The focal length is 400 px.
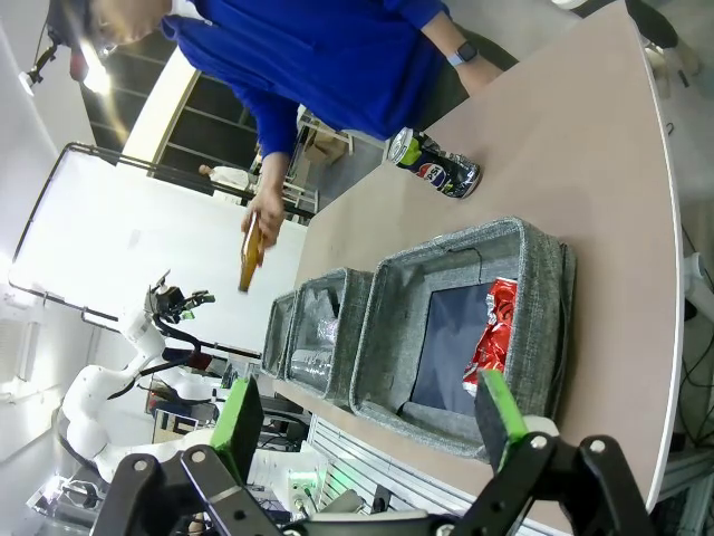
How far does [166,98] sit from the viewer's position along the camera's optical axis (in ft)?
13.308

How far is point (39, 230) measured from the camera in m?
1.704

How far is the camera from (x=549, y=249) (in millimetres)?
345

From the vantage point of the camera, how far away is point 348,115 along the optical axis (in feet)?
2.671

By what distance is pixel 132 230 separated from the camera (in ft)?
6.599

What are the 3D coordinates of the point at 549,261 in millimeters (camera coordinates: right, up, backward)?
(175, 13, -342)

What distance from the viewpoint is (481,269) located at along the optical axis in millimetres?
480

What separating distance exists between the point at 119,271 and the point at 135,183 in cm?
54.9

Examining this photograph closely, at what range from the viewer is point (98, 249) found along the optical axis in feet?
6.184

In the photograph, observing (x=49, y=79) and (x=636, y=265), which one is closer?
(x=636, y=265)

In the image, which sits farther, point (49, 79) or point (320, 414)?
point (49, 79)

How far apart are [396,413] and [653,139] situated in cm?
46.2

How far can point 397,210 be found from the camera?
30.67 inches

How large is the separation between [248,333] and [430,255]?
6.025 feet

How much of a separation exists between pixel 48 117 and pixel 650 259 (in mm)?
3732

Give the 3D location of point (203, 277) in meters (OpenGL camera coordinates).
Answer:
(-0.853, -0.007, -2.138)

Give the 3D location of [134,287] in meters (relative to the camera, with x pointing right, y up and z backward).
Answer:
(-1.189, -0.060, -1.937)

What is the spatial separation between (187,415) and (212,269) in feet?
4.881

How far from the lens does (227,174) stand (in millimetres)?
4751

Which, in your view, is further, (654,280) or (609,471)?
(654,280)

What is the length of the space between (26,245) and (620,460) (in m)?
2.421

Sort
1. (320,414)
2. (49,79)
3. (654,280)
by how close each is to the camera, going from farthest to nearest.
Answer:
1. (49,79)
2. (320,414)
3. (654,280)

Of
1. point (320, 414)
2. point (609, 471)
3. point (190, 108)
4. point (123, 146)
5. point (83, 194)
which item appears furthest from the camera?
point (190, 108)
